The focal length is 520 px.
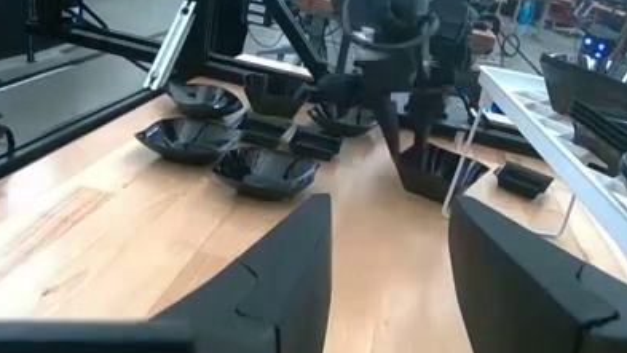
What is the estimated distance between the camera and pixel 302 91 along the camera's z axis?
2.375 ft

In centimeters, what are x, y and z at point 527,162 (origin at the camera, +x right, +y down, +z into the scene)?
(30.0, -2.0, 71.0)

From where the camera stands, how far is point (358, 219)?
48.8cm

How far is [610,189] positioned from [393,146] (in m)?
0.315

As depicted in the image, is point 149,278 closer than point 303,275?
No

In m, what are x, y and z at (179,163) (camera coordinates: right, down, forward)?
(-0.133, -0.013, 0.526)

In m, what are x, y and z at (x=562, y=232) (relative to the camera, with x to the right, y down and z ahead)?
(0.258, 0.058, 0.526)

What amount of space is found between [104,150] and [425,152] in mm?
331

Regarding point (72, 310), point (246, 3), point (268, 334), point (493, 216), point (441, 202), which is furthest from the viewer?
point (246, 3)

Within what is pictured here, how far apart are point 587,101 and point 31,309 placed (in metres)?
0.395

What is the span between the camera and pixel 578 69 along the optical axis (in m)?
0.366

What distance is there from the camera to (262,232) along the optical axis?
1.441 feet

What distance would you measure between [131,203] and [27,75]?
2.784 meters

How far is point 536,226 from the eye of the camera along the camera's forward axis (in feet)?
1.753

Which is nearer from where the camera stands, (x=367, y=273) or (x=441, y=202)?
(x=367, y=273)

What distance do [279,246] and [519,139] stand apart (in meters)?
0.722

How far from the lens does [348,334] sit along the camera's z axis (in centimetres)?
34.8

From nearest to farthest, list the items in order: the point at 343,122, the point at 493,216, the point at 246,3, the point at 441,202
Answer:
the point at 493,216
the point at 441,202
the point at 343,122
the point at 246,3

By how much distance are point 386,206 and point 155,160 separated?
0.774 feet

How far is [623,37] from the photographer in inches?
148.12

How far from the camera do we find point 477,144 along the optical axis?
0.736m

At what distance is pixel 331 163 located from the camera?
1.939 feet

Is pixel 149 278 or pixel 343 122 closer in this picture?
pixel 149 278
